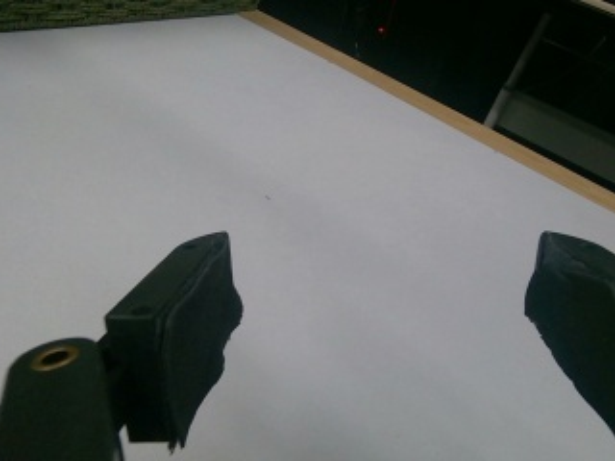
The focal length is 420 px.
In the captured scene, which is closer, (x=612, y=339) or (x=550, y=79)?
(x=612, y=339)

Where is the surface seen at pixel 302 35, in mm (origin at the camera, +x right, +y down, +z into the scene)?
(-5, -250, 536)

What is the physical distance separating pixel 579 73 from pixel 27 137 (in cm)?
159.5

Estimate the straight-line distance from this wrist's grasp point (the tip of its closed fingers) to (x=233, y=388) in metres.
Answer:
0.088

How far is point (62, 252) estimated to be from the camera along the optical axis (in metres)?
0.195

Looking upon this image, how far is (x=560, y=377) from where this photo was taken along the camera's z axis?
0.195 meters

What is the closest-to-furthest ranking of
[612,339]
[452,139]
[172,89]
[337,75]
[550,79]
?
[612,339] → [172,89] → [452,139] → [337,75] → [550,79]

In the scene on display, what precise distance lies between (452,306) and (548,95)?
1.511 metres

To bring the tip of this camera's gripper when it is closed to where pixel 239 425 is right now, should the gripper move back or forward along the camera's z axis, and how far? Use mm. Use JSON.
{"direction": "forward", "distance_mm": 42}

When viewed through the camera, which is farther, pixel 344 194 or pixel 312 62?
pixel 312 62

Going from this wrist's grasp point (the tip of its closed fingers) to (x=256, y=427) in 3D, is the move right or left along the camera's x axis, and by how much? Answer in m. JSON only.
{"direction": "left", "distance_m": 0.037}

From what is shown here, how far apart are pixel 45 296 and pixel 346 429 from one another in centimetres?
13.1

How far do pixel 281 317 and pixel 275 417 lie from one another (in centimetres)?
4.5

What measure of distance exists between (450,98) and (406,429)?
1.652 metres

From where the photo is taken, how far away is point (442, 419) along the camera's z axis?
169mm

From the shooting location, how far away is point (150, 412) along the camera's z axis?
0.068 m

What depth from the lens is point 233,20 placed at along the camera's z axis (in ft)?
1.560

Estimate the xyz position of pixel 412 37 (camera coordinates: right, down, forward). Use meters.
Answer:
(0.425, -0.780, 1.649)

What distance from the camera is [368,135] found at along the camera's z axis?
0.339 metres

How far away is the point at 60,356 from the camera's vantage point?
6.6cm

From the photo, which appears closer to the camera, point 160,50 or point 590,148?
point 160,50

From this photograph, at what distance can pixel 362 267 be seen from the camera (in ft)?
0.739

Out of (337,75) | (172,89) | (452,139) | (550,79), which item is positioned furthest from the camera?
(550,79)

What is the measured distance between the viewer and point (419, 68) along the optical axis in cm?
166.0

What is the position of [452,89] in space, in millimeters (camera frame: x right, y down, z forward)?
(570, -554, 1588)

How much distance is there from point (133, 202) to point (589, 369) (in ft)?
0.700

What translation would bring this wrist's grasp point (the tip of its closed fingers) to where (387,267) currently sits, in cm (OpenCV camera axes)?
(2.5, 1.4, 11.8)
